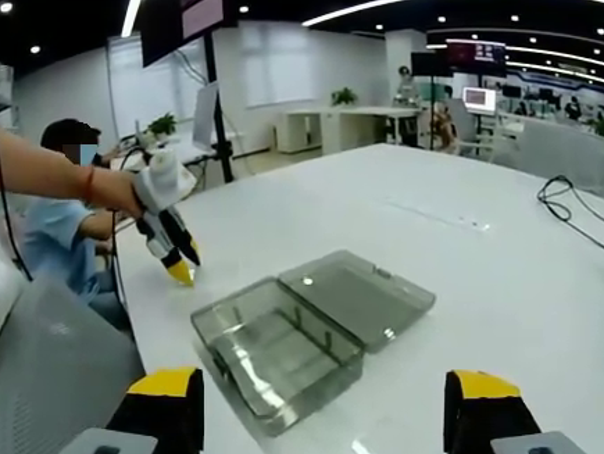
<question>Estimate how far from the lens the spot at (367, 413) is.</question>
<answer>22 cm</answer>
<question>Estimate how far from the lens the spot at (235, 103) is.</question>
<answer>490 cm</answer>
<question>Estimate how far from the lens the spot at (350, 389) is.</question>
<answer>24 cm</answer>
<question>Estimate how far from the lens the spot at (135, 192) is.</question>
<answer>36 cm</answer>
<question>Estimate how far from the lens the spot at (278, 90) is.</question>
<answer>522 cm</answer>
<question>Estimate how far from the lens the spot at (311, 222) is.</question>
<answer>60 cm</answer>
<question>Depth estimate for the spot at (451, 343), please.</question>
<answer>27 cm</answer>
